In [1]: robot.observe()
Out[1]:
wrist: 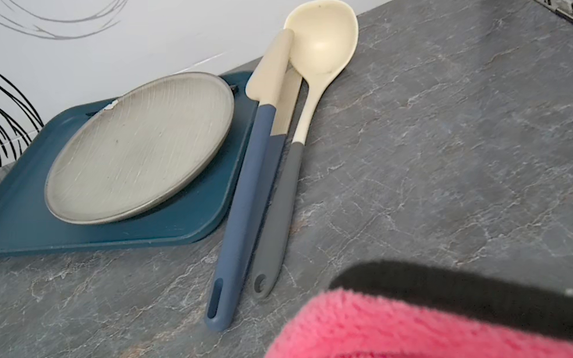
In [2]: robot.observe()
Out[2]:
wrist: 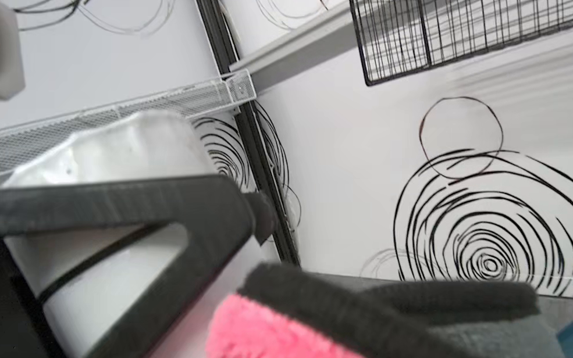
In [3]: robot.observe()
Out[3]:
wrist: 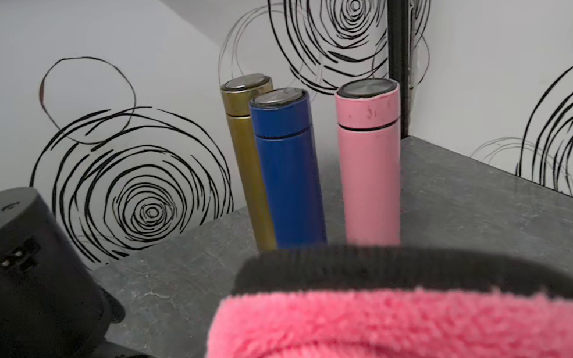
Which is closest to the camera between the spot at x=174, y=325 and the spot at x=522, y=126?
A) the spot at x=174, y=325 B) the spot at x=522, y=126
A)

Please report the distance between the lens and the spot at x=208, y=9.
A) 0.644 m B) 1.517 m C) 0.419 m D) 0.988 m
A)

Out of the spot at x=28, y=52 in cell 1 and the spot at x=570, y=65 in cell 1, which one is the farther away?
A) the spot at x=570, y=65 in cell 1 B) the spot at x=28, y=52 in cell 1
B)

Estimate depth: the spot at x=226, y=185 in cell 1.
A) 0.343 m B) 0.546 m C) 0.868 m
A)

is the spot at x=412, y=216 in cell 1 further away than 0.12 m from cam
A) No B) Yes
B)

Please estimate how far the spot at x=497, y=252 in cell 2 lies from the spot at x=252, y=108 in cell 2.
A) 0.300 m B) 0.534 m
B)

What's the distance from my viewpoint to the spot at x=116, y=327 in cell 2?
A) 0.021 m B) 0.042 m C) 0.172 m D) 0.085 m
D)

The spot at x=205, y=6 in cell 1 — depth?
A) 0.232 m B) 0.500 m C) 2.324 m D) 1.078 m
B)

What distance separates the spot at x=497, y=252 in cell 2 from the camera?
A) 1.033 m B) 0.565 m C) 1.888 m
B)

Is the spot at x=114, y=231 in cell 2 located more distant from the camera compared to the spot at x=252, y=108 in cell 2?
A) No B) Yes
A)

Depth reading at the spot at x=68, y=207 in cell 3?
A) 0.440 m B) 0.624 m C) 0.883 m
B)

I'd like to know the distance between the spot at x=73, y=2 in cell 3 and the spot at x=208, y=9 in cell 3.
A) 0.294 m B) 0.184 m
B)

